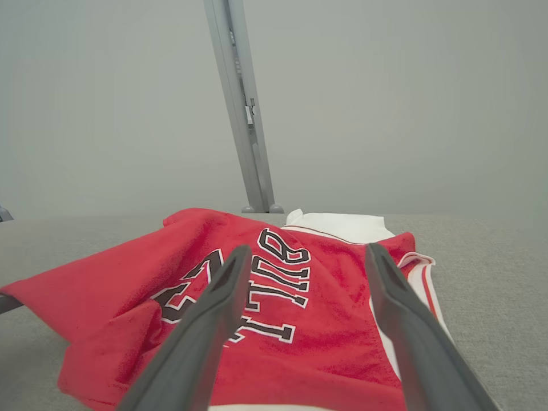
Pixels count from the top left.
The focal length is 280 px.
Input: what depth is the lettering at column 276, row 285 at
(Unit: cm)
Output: 23.4
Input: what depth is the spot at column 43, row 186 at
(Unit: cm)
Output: 94.0
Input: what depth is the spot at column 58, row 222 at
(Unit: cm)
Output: 52.6
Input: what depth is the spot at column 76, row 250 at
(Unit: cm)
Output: 39.3
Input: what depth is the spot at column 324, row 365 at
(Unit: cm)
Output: 16.9
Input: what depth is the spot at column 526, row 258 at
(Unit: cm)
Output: 25.8
